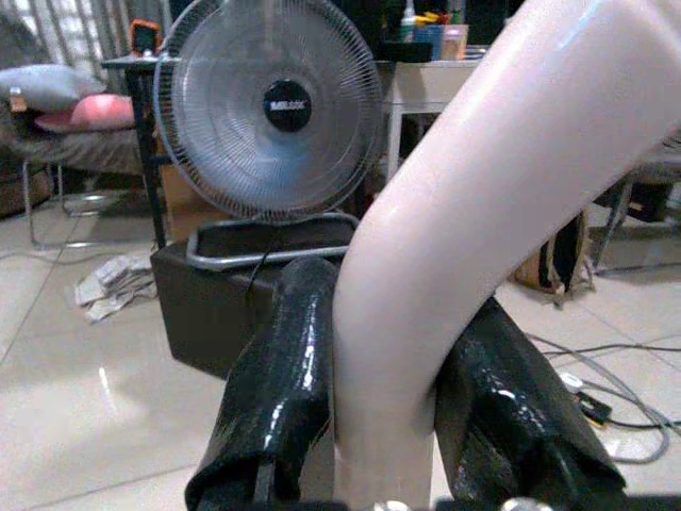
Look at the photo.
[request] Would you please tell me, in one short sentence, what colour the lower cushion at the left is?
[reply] The lower cushion is pink.
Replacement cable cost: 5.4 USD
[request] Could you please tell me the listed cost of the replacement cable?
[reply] 5.4 USD
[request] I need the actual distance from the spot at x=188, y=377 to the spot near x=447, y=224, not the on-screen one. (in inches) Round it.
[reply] 42
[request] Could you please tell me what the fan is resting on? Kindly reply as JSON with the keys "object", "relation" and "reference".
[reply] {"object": "fan", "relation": "on", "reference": "dark box-like block"}
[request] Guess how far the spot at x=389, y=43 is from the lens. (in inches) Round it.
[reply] 43
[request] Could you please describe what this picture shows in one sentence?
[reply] A large, smooth, pale bent tube shape stands between two shiny black gripper fingers, with a big fan, furniture, cushions and cables on a tiled floor behind it.
